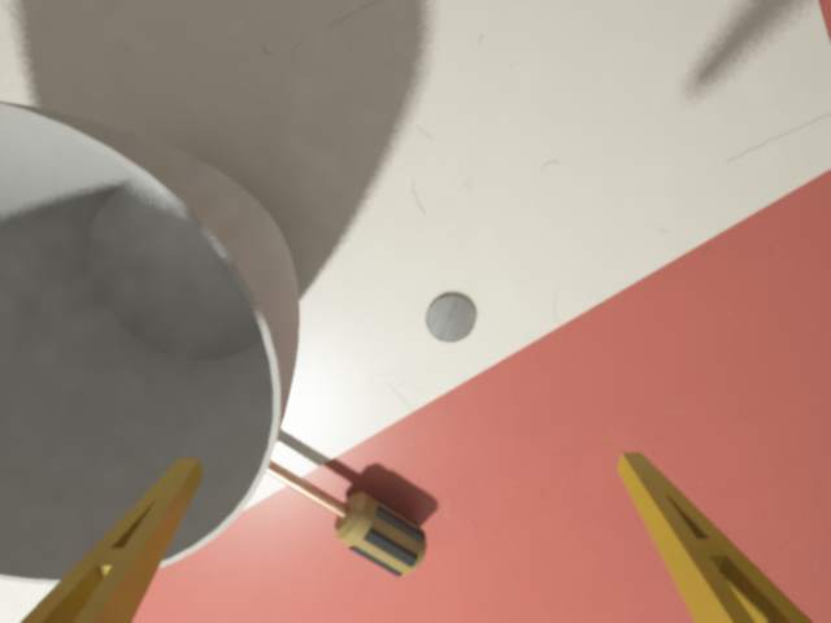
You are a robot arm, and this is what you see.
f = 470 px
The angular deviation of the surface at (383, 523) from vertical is 38 deg.
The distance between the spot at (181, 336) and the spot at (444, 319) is 11.3 centimeters.
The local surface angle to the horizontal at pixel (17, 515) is 85 deg.
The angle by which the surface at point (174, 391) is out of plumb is 14 deg.
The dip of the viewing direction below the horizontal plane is 70 deg.
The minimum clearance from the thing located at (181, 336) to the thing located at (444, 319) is 5.5 centimeters.
